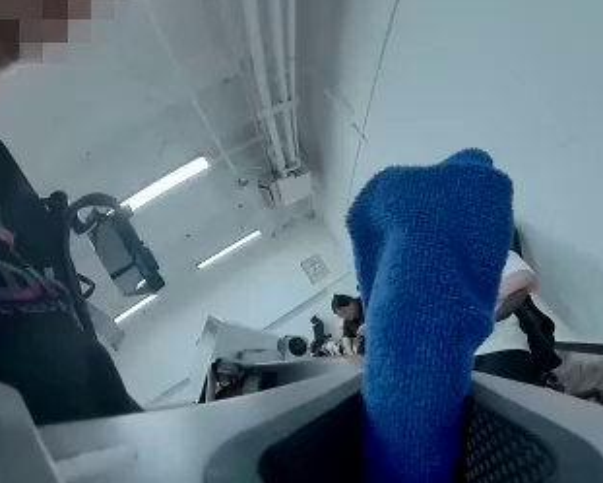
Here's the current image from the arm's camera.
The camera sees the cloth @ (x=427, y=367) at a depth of 0.07 m.
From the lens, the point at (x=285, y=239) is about 6.07 m away.
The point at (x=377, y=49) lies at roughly 1.56 m from the camera.
